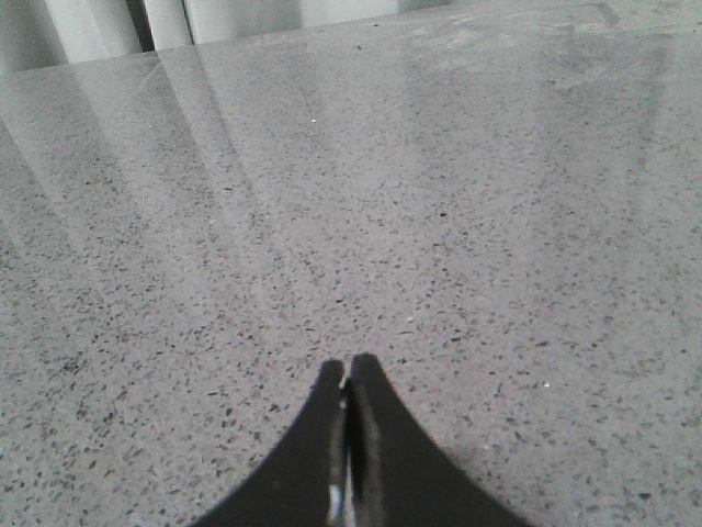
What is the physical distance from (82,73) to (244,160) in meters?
0.340

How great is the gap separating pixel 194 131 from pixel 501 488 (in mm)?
325

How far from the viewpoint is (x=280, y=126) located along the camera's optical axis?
375 mm

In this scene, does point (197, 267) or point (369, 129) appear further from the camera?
point (369, 129)

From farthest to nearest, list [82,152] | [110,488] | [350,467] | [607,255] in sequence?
[82,152]
[607,255]
[110,488]
[350,467]

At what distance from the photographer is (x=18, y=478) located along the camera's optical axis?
0.168 m

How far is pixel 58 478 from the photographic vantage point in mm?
166

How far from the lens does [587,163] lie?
10.78 inches

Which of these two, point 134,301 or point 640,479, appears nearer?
point 640,479

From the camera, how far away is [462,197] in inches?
10.43

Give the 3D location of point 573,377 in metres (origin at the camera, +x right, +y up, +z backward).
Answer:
(0.070, -0.039, -0.169)

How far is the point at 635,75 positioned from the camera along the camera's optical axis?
1.170 feet

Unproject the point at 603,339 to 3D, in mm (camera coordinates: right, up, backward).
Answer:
(85, -29, -180)

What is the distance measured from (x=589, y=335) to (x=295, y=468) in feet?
0.459

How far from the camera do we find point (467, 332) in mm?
191

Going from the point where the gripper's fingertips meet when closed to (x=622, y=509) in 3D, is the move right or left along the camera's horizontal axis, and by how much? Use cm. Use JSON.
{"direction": "right", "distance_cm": 6.5}

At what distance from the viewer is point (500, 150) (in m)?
0.299

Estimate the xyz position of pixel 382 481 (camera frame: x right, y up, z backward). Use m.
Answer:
(0.004, -0.030, -0.070)

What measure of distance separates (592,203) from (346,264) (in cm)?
11.5

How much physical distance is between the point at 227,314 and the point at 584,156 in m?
0.195

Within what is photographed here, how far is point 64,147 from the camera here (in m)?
0.401

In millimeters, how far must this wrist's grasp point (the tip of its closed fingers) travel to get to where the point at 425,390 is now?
62

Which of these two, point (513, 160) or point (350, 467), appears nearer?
point (350, 467)

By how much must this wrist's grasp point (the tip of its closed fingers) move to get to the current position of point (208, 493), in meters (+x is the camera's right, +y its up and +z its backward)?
(-0.042, -0.037, -0.039)

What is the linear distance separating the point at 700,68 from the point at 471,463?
1.082 ft

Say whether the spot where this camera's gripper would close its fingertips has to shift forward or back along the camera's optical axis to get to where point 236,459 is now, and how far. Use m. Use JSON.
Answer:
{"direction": "forward", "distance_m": 0.046}

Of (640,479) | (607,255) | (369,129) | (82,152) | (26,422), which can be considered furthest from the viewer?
(82,152)
